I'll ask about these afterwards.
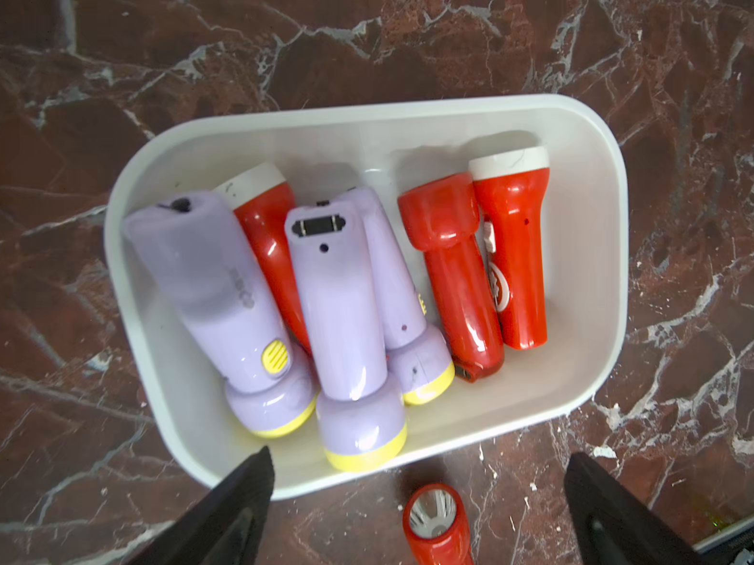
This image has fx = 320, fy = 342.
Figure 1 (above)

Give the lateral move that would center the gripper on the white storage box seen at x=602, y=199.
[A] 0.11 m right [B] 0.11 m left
A
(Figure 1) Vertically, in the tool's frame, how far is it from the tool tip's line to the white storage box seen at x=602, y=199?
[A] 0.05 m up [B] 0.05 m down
A
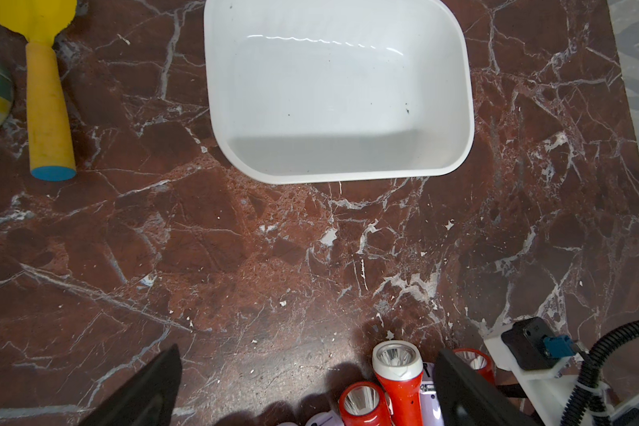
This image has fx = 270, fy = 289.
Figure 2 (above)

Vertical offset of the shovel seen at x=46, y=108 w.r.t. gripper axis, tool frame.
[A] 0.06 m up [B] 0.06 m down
A
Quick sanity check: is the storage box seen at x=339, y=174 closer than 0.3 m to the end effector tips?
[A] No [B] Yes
B
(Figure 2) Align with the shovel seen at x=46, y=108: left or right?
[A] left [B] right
A
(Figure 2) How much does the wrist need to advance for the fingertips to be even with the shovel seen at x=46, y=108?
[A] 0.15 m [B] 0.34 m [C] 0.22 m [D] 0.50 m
A
